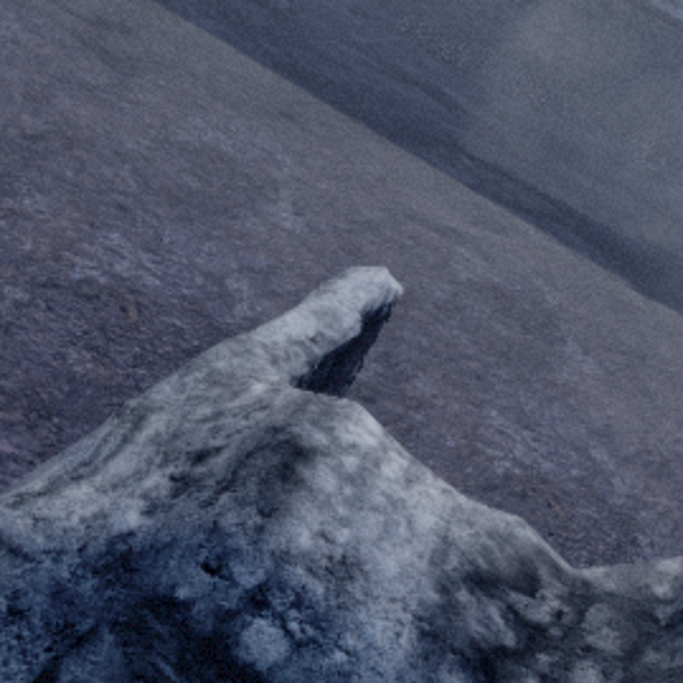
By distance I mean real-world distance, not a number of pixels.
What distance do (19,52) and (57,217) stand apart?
129 inches

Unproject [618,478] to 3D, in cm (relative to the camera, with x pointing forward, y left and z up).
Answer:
(690, -219, -114)

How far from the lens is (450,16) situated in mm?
23312

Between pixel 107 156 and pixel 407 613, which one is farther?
pixel 107 156

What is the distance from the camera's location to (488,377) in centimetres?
728

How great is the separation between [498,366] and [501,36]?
17.9 meters

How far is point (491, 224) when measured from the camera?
11.0 metres

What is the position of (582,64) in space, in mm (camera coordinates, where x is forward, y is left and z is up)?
(22800, -6130, 7164)

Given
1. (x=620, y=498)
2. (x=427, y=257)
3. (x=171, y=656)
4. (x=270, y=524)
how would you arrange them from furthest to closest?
(x=427, y=257) → (x=620, y=498) → (x=270, y=524) → (x=171, y=656)

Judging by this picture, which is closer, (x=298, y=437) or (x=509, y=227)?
(x=298, y=437)

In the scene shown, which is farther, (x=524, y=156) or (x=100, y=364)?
(x=524, y=156)

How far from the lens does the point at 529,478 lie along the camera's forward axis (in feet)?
20.4

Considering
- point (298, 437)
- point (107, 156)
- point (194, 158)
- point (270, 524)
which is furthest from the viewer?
point (194, 158)

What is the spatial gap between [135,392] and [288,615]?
3573mm

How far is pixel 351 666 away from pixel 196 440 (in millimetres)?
603

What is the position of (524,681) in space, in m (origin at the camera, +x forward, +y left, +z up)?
(1.48, -0.32, -0.61)

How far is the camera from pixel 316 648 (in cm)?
138

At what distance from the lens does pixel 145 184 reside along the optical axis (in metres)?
7.12

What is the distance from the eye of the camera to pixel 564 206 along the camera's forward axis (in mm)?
13688

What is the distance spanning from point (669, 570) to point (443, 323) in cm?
590

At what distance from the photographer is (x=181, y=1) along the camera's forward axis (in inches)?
515

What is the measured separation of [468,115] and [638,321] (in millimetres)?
6947

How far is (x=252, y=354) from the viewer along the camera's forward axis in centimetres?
235
